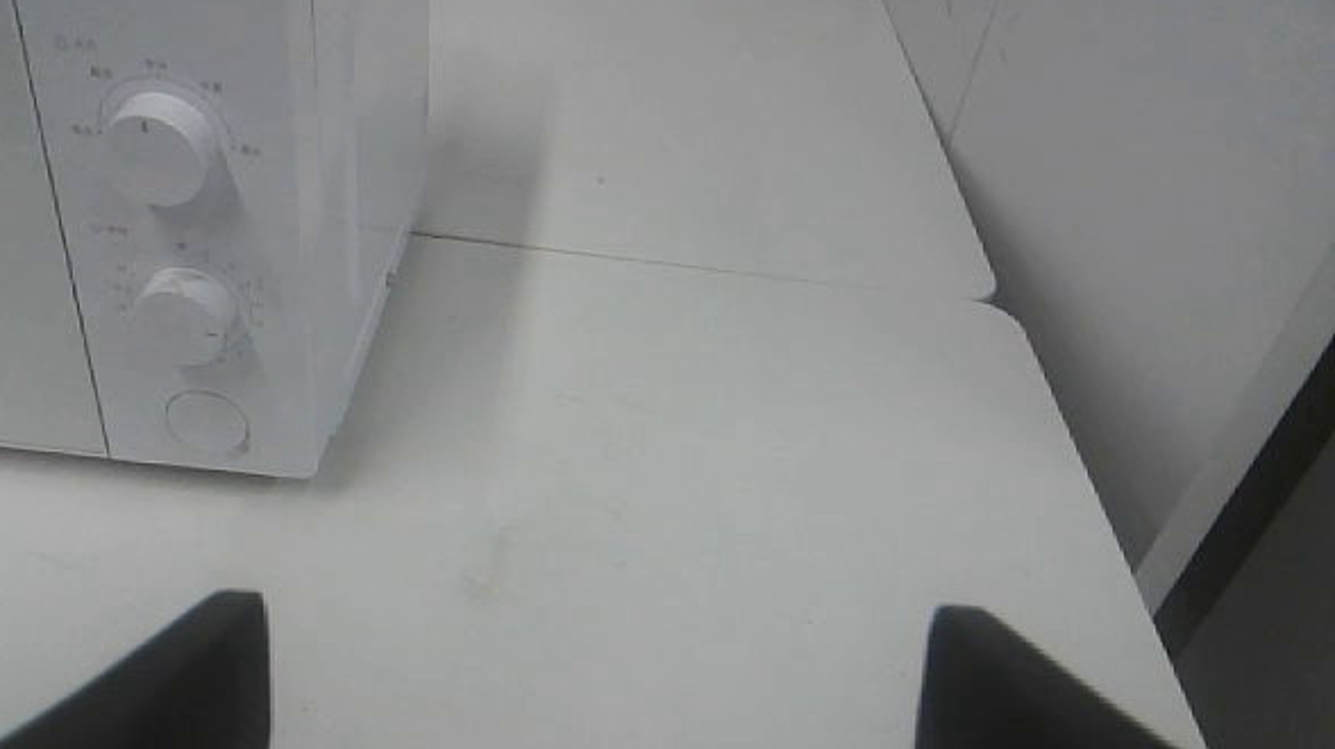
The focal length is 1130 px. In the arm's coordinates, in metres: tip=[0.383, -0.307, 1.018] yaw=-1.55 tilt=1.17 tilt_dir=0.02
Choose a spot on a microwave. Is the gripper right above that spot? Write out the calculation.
Microwave: at (157, 82)
Spot straight below the gripper: below the picture
Error right in the picture ~ -0.151 m
Error up in the picture ~ 0.299 m
Picture right, in the arm's axes = (cos(yaw), sin(yaw)) = (cos(-1.55), sin(-1.55)) = (0.021, -1.000)
Picture up, in the arm's axes = (-sin(yaw), cos(yaw)) = (1.000, 0.021)
Move = error right * picture right + error up * picture up = -0.151 * (0.021, -1.000) + 0.299 * (1.000, 0.021) = (0.296, 0.157) m
Goal = tip + move = (0.383, -0.307) + (0.296, 0.157) = (0.679, -0.150) m
Length of the move = sqrt(0.296**2 + 0.157**2) = 0.335 m
Lined up (within 0.02 m)? 0.335 >= 0.02, so no
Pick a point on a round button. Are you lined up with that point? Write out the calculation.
Round button: at (207, 423)
Spot straight below the gripper: below the picture
Error right in the picture ~ -0.162 m
Error up in the picture ~ 0.281 m
Picture right, in the arm's axes = (cos(yaw), sin(yaw)) = (cos(-1.55), sin(-1.55)) = (0.021, -1.000)
Picture up, in the arm's axes = (-sin(yaw), cos(yaw)) = (1.000, 0.021)
Move = error right * picture right + error up * picture up = -0.162 * (0.021, -1.000) + 0.281 * (1.000, 0.021) = (0.278, 0.168) m
Goal = tip + move = (0.383, -0.307) + (0.278, 0.168) = (0.661, -0.139) m
Length of the move = sqrt(0.278**2 + 0.168**2) = 0.325 m
Lined up (within 0.02 m)? 0.325 >= 0.02, so no
